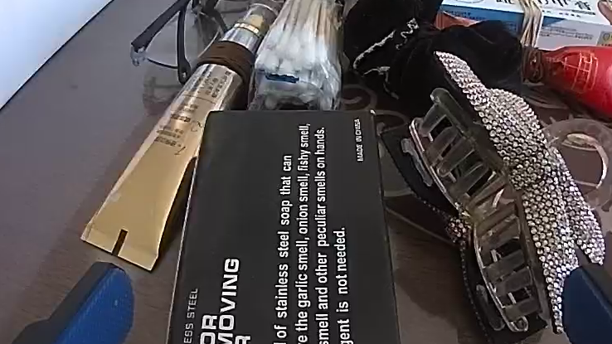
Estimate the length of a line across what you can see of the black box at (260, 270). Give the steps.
True size ≈ 5.6 cm
Edge pixels: (177, 267), (394, 275)
Apparent size = √((394 - 177)² + (275 - 267)²) = 217 px
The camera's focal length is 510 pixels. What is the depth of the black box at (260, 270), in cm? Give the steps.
Depth = focal length × true size / apparent size = 510 × 5.6 / 217 = 13.2 cm
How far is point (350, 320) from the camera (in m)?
0.12
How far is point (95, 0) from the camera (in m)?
0.26
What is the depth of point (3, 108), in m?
0.21
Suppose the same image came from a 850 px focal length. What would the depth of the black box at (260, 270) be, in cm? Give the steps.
Depth = focal length × true size / apparent size = 850 × 5.6 / 217 = 21.9 cm
